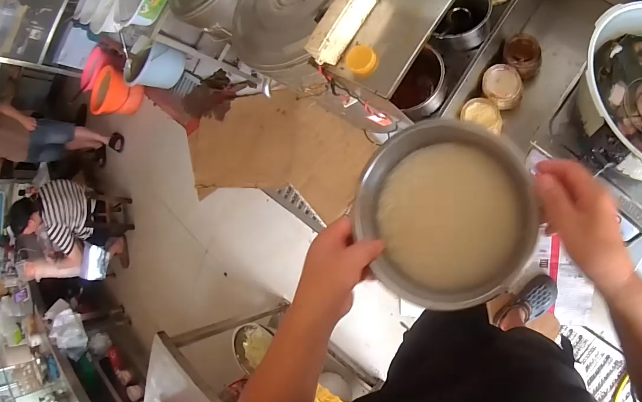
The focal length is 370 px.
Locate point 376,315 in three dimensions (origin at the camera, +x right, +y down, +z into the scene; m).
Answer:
(0.218, 0.468, 1.428)

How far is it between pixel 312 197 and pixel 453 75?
101.2 centimetres

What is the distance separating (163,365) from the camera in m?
1.036

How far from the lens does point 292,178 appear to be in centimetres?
165.5

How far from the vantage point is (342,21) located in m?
0.449

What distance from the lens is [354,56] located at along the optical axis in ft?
1.554

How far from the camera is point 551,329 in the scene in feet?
3.382

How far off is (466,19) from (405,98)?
20.6 cm

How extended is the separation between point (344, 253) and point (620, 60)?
54.1 cm

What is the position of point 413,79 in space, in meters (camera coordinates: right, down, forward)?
(0.168, -0.241, 0.669)

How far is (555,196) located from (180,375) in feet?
3.627

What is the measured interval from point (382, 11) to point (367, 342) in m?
1.295

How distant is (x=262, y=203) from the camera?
68.19 inches

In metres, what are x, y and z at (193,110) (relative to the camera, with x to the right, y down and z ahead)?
(-0.777, -0.531, 2.017)

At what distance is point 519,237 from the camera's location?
346mm

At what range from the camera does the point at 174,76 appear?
214.5cm

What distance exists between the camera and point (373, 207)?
43.0cm
